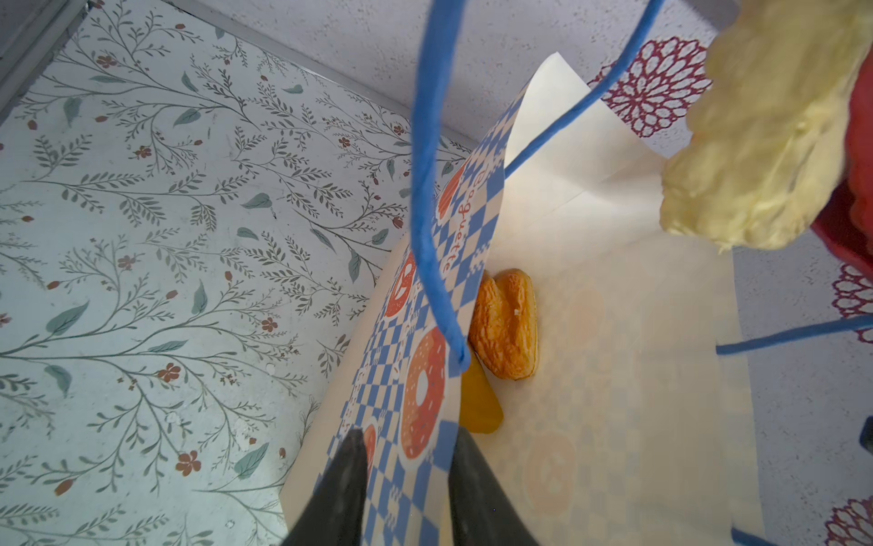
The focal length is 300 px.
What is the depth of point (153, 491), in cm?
25.5
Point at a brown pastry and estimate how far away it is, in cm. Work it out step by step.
Pixel: (504, 344)
Opposite edges: (500, 272), (505, 378)
Size in pixels = √((505 − 500)² + (378 − 272)²) = 106 px
Physical size ≈ 10.4 cm
Depth = focal length × physical size ÷ size in pixels = 300 × 10.4 ÷ 106 = 29.4 cm
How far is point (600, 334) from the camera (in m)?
0.235
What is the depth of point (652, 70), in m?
0.424
